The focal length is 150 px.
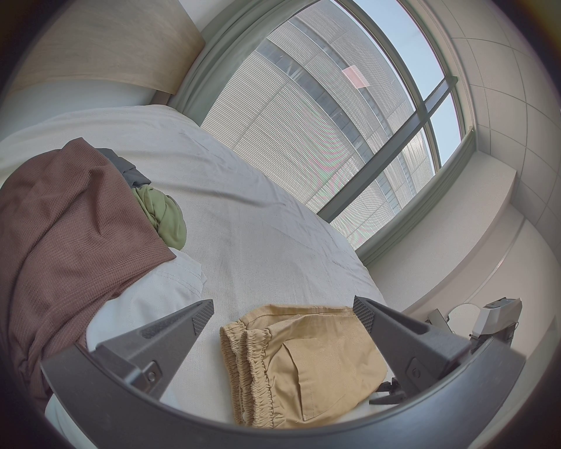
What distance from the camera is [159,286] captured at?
0.432 feet

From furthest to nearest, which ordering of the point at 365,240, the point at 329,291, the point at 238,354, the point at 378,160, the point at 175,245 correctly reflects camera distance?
the point at 365,240, the point at 378,160, the point at 329,291, the point at 175,245, the point at 238,354

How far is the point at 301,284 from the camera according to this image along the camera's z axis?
1.300ft

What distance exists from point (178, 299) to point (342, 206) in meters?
1.467

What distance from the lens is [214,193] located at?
15.93 inches

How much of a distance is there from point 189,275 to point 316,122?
1.246 meters

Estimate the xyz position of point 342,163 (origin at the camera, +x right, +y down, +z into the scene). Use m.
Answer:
(0.563, -0.548, 1.238)

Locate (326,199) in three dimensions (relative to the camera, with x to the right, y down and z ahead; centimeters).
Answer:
(45.4, -24.2, 141.7)

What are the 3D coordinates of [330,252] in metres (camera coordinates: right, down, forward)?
(0.280, 0.152, 0.795)

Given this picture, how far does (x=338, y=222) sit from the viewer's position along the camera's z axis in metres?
1.539

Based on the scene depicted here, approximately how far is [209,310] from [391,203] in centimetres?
199.0

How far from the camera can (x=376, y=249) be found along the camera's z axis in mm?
1706

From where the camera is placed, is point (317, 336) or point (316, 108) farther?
point (316, 108)

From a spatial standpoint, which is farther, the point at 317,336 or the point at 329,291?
the point at 329,291

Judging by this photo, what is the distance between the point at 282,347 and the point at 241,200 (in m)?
0.424

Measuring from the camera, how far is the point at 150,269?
13.8 cm

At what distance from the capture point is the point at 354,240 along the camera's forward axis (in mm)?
1739

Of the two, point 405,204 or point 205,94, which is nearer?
point 205,94

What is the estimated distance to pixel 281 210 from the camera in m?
0.710

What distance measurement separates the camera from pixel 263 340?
0.146 m

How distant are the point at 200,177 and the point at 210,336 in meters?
0.403

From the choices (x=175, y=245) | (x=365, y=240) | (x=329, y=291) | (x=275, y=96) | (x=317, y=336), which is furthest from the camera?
(x=365, y=240)

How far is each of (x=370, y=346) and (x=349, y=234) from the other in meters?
1.425
